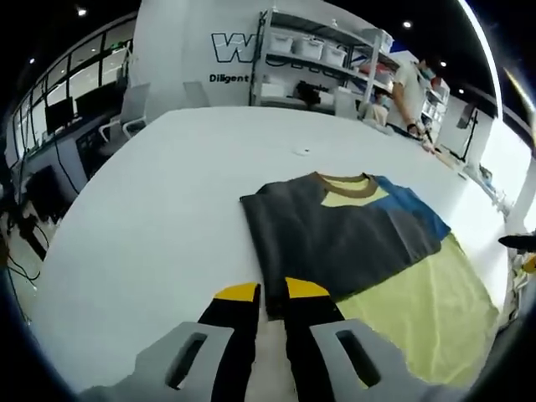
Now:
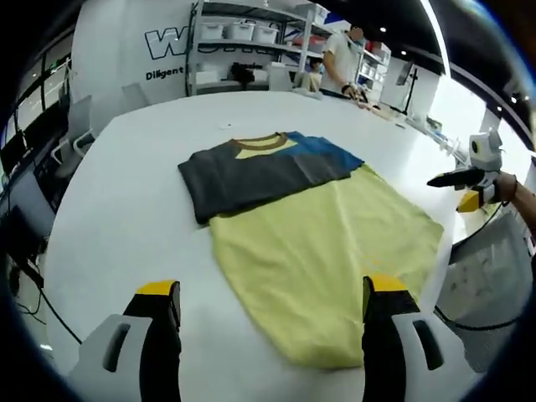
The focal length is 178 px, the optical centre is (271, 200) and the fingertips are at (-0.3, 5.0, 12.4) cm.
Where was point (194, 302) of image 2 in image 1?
out of view
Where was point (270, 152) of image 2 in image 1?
[362, 204]
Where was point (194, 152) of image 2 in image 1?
[266, 183]
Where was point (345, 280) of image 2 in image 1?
out of view
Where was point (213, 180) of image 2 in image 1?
[292, 232]
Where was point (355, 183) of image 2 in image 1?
[444, 259]
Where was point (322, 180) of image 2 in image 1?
[419, 255]
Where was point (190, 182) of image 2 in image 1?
[259, 232]
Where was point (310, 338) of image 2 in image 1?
out of view
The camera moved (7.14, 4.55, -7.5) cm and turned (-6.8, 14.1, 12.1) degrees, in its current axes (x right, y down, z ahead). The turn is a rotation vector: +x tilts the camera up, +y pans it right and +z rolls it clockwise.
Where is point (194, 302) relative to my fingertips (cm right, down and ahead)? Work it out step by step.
Match in image 1: out of view, so can't triangulate
Depth: about 13.6 cm
Right of the camera: about -7.3 cm
Down from the camera: about 9.7 cm
Offset = (right, down, depth) - fingertips = (-7.3, 9.7, 13.6) - (-0.3, 5.0, 12.4) = (-7.0, 4.7, 1.2) cm
Would the fingertips close on that exact spot? no
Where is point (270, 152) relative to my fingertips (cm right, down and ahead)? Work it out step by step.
Match in image 1: (362, 204)
Lens distortion: too large to triangulate
Depth: about 34.3 cm
Right of the camera: about -0.2 cm
Down from the camera: about -9.4 cm
Offset = (right, down, depth) - fingertips = (-0.2, -9.4, 34.3) - (-0.3, 5.0, 12.4) = (0.1, -14.4, 21.9) cm
Would the fingertips close on that exact spot? no
